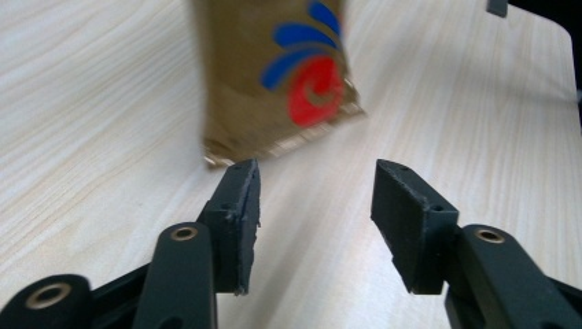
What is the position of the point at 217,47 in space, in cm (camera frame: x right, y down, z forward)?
(-3.2, -5.1, 12.8)

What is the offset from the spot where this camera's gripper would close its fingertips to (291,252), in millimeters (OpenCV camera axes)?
(-9, 38, 40)

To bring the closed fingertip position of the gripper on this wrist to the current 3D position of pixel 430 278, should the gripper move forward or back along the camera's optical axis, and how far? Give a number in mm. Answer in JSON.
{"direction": "back", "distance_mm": 39}

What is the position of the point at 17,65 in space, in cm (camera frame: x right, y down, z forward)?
(-17.4, -6.3, 18.8)

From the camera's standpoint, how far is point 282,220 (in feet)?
0.531

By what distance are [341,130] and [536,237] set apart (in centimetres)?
13.6

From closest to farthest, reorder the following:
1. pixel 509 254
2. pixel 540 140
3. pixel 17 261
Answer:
1. pixel 509 254
2. pixel 17 261
3. pixel 540 140

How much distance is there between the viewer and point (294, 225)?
16.1cm

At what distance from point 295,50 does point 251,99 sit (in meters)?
0.032

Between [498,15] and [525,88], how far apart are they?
119 mm

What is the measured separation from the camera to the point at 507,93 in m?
0.254

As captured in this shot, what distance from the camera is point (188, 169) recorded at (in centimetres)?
16.9

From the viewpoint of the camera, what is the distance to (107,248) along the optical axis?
0.140 m

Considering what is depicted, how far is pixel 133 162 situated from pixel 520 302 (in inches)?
6.82

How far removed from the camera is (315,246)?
0.515 ft

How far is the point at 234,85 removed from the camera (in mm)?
141

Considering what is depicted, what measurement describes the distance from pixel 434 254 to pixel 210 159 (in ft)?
0.412

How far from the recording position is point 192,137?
0.180 meters

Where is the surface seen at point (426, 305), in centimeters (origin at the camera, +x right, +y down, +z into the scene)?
(6.8, 7.1, 15.0)

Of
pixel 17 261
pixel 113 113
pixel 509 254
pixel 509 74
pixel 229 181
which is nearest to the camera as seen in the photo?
pixel 509 254

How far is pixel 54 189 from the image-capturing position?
0.494 feet

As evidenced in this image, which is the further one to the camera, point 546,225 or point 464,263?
point 546,225

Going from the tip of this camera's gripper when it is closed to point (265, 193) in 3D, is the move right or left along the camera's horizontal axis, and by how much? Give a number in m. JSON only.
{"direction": "left", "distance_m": 0.024}

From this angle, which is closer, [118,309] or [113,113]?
[118,309]

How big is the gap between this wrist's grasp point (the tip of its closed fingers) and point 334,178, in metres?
0.069

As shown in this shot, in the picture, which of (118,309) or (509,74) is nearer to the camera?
(118,309)

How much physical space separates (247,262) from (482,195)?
0.577ft
